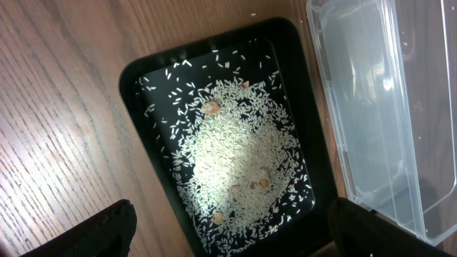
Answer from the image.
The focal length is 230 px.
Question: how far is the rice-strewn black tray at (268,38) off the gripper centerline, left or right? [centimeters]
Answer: Right: 4.6 centimeters

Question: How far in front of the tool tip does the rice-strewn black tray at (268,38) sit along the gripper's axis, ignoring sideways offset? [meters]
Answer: 0.224 meters

